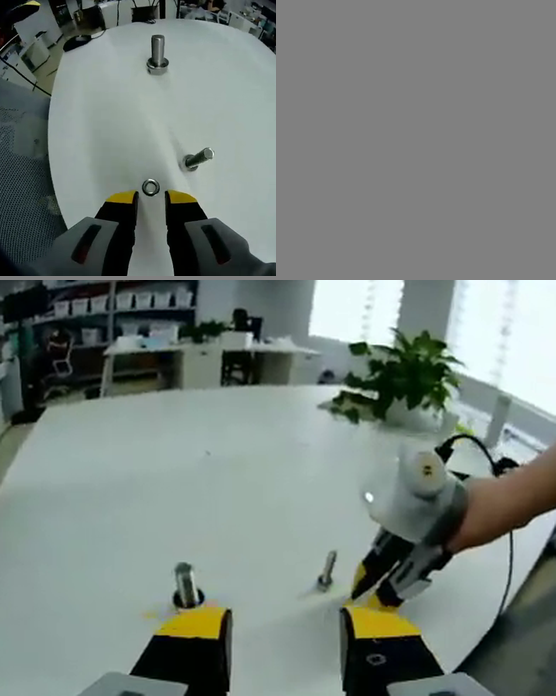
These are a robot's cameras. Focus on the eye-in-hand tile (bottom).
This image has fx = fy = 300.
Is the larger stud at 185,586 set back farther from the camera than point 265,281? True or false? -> False
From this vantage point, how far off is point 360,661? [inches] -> 2.8 in
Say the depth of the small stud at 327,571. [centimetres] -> 33.9 cm
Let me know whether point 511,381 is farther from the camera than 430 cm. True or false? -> False
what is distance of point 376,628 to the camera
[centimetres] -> 8.8 cm
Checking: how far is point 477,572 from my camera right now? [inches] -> 15.2 in
